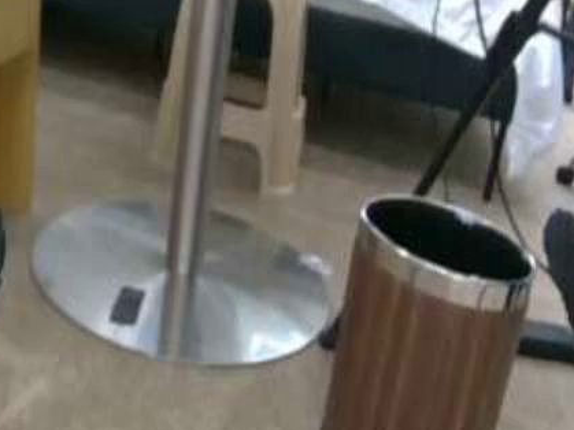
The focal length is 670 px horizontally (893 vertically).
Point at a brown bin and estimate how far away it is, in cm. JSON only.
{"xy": [440, 284], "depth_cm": 76.8}
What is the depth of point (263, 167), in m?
1.755
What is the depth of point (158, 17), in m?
2.233
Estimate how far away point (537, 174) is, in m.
2.390
